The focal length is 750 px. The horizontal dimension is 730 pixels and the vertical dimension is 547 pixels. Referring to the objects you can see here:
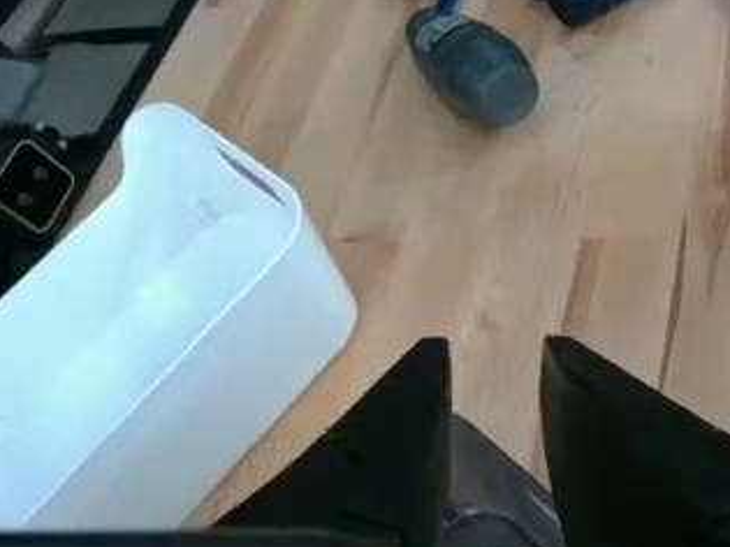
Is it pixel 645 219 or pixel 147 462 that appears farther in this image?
pixel 645 219

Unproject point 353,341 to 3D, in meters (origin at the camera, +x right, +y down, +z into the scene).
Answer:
(-0.004, 0.032, 0.358)

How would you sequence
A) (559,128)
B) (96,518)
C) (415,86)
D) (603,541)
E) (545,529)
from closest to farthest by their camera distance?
(603,541) → (545,529) → (96,518) → (559,128) → (415,86)

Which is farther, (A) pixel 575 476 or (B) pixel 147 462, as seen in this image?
(B) pixel 147 462

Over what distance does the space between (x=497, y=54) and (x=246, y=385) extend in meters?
0.194

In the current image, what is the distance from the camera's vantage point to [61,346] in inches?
16.04

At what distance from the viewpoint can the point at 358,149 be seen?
1.382 ft

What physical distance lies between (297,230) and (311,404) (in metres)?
0.093

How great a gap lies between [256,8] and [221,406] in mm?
322

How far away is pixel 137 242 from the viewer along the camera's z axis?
406 mm

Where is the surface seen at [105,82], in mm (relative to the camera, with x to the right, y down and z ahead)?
(-687, -514, 2074)

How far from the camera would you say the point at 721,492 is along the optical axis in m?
0.061

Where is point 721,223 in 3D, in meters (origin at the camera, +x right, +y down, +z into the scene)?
(0.156, -0.022, 0.315)

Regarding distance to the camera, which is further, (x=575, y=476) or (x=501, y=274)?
(x=501, y=274)

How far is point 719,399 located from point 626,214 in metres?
0.096

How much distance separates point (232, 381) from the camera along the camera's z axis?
12.31 inches

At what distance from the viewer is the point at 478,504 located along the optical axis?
0.949ft

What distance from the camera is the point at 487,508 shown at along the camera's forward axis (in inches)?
11.32

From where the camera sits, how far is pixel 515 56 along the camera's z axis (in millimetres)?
357

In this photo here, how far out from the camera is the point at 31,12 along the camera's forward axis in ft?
7.908

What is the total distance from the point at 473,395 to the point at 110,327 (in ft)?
0.683

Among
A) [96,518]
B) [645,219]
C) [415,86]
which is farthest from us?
[415,86]
